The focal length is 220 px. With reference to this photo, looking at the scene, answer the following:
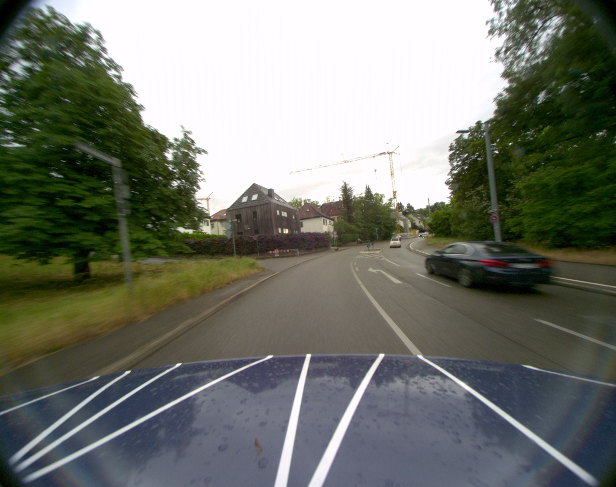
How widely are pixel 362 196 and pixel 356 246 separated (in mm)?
43267

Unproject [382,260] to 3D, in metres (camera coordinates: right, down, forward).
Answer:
(5.94, 1.14, 17.46)

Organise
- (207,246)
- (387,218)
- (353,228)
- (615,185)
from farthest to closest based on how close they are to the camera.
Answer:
1. (387,218)
2. (353,228)
3. (207,246)
4. (615,185)

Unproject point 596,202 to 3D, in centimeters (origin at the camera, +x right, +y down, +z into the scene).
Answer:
(1570, -235, 1182)

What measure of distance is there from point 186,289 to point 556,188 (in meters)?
20.1

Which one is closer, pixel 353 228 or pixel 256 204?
pixel 256 204

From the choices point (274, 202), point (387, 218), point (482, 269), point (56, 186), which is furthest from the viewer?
point (387, 218)

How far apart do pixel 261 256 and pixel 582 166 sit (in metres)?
27.0

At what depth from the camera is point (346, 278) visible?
9.78 metres

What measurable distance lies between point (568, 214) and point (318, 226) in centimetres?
3878

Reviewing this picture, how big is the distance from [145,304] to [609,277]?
13699 millimetres

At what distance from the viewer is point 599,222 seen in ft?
37.2

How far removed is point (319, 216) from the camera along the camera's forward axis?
48639 millimetres

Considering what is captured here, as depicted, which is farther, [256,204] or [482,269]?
[256,204]

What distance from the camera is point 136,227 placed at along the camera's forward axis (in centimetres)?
1217

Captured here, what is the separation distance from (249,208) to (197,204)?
21.7 metres

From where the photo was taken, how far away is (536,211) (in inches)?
524

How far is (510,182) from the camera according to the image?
2462 cm

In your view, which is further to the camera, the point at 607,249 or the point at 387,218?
the point at 387,218

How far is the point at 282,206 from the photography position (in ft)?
115

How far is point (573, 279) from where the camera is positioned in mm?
4639

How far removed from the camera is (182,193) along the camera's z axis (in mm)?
14494

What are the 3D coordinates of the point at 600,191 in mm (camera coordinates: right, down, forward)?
(15069, -2814, 11204)
